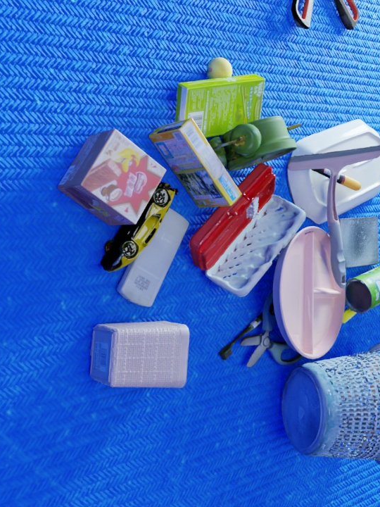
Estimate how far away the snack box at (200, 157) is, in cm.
96.4
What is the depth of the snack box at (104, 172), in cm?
88.1
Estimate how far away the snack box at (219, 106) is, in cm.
100.9
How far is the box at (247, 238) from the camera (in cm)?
102.8
